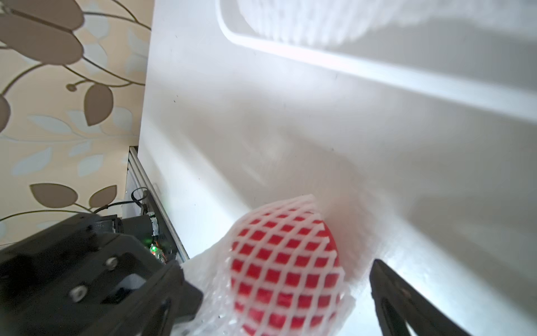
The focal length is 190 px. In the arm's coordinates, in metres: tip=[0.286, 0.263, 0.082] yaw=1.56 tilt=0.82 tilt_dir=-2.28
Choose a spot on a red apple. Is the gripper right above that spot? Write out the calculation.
Red apple: pixel (285, 262)
Where the gripper would land: (300, 254)
Offset right in the picture ≈ -0.005 m
Offset up in the picture ≈ -0.002 m
Picture right, in the arm's axes = (cos(yaw), sin(yaw)) = (cos(1.56), sin(1.56)) = (0.011, 1.000)
Picture up, in the arm's axes = (-sin(yaw), cos(yaw)) = (-1.000, 0.011)
Move = offset right × picture right + offset up × picture up = -0.005 × (0.011, 1.000) + (-0.002) × (-1.000, 0.011) = (0.002, -0.005) m
New position = tip + move = (0.286, 0.263) + (0.002, -0.005) = (0.288, 0.258) m
Distance to move = √(0.002² + (-0.005)²) = 0.005 m
Lined up (within 0.02 m)? 0.005 < 0.02, so yes
